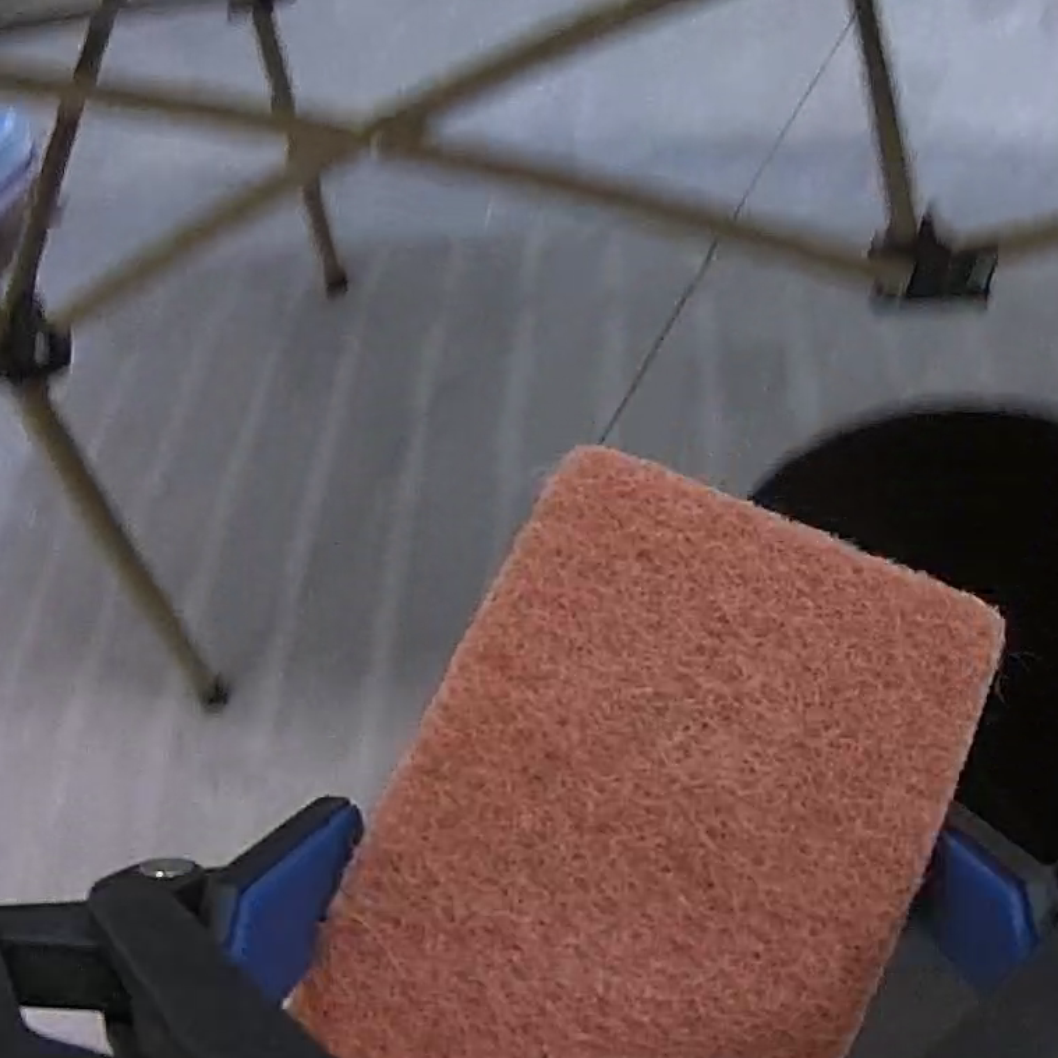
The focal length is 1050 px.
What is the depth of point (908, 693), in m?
0.13
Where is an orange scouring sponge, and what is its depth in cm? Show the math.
Position in the image: (671, 827)
Edge pixels: (415, 738), (894, 941)
Size in the image = sqrt((894 - 415)^2 + (941 - 738)^2) = 520 px
Real size ≈ 6.4 cm
Distance from the camera = focal length * real size / size in the image = 1050 * 6.4 / 520 = 12.9 cm
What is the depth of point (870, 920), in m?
0.12
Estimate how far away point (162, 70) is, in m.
1.28
